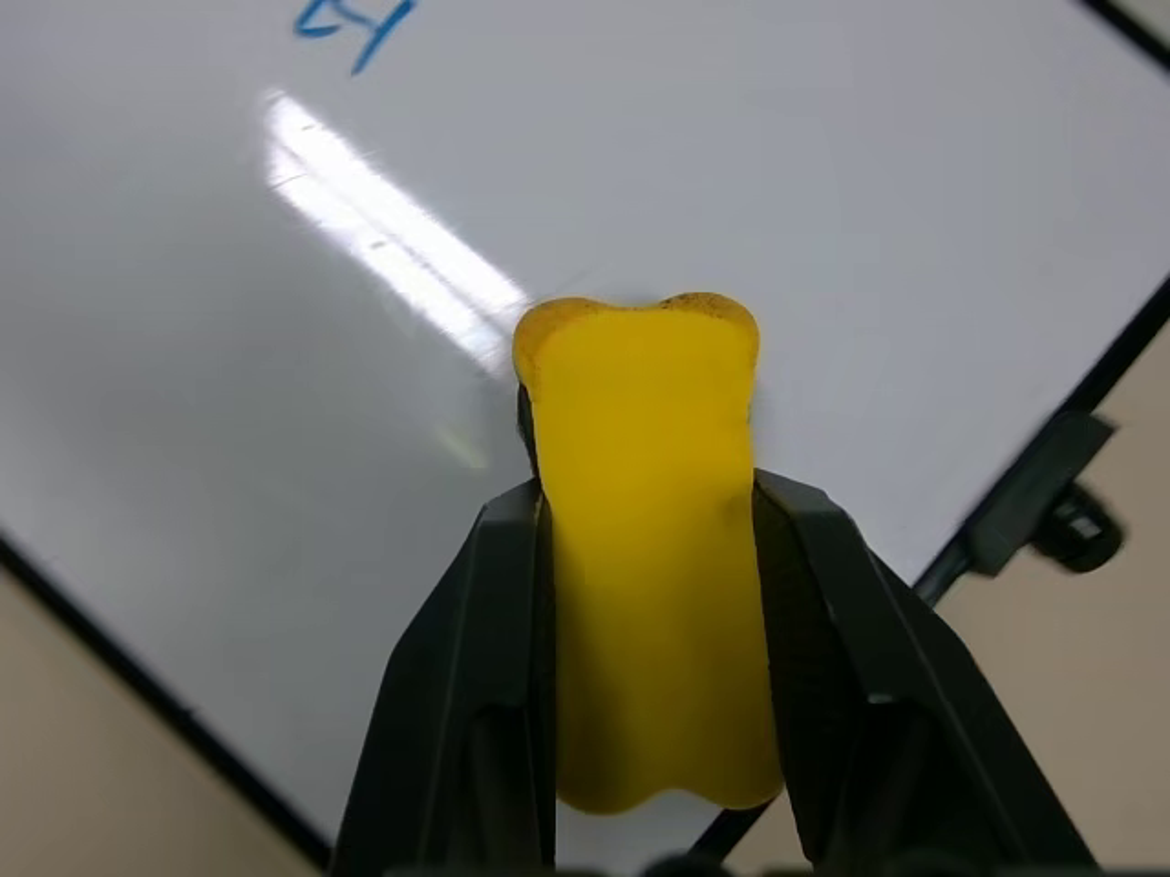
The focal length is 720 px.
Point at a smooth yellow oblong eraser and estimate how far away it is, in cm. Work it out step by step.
Location: (644, 550)
Endpoints: (634, 307), (660, 791)
Size in pixels = √((660 − 634)² + (791 − 307)²) = 485 px
Physical size ≈ 6.2 cm
Depth = focal length × physical size / size in pixels = 720 × 6.2 / 485 = 9.2 cm
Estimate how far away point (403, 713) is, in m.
0.063
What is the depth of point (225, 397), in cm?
12.5
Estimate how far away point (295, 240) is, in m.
0.129
